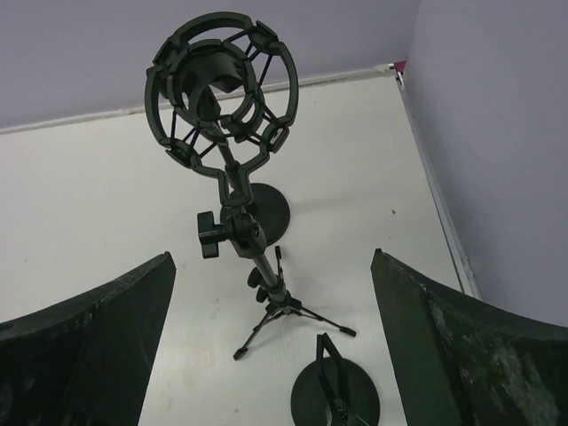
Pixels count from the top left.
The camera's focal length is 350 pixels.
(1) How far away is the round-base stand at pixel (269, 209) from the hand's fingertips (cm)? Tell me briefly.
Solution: 39 centimeters in a straight line.
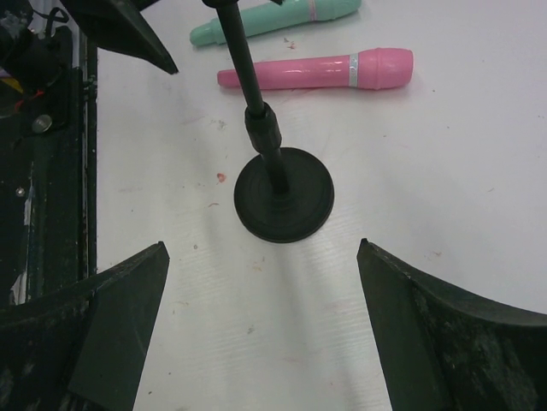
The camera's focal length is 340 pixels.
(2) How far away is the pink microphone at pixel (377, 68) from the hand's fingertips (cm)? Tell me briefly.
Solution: 31 centimeters in a straight line.
